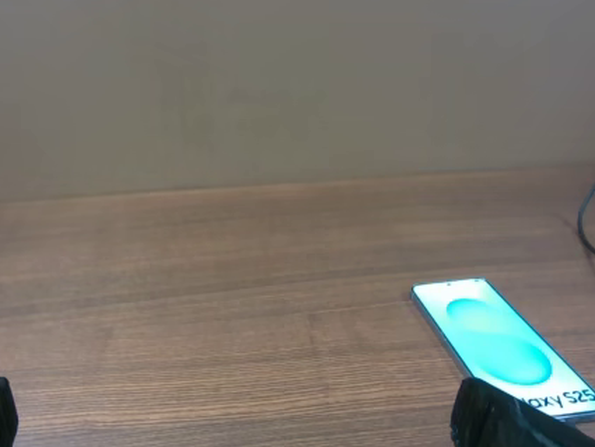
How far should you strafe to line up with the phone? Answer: Relative to the jaws, the side-to-side position of the phone is 7.4 inches right.
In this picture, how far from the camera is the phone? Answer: The camera depth at the phone is 12.7 inches.
